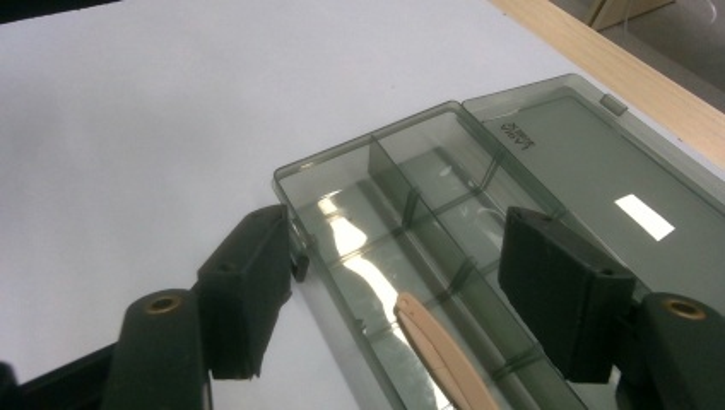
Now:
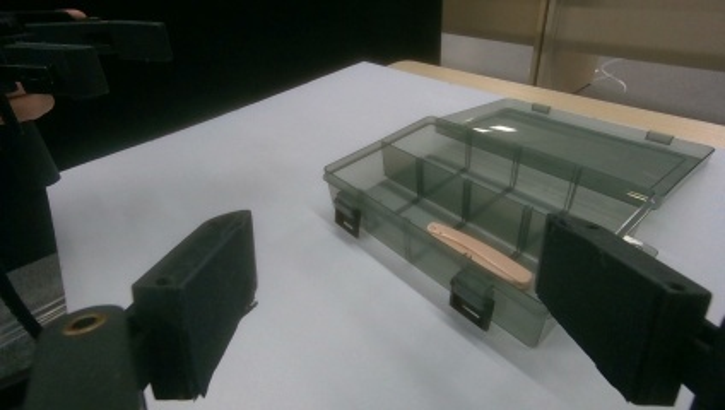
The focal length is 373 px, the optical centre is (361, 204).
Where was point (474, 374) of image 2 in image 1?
out of view
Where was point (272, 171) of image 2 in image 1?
[223, 116]
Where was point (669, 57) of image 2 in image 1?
out of view
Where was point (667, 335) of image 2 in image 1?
on the gripper
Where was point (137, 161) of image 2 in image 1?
[47, 44]
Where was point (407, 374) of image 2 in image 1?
out of view
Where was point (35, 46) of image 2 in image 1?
out of view
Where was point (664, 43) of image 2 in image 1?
out of view
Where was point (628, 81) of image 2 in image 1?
[723, 5]
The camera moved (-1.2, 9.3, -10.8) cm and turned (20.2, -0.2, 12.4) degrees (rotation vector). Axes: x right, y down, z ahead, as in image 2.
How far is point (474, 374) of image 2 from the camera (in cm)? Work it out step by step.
Same point in image 1: out of view, so can't triangulate
Depth by eye ≈ 19.8 cm
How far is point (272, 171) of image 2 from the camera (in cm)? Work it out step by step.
Same point in image 1: (223, 116)
Lens distortion: small
With the camera's turn undone = (223, 116) rotated by (-20.2, 0.2, -12.4) degrees = (224, 280)
Parallax in y = 280 - 171 = 109 px
Pixels from centre = 280 - 204 = 76 px
Depth = (focal length × move down - pixels from centre × move ahead) / parallax = (373 × 9.3 - 76 × (-10.8)) / 109 = (3468.9 - (-820.8)) / 109 = 4289.7 / 109 = 39.4 cm
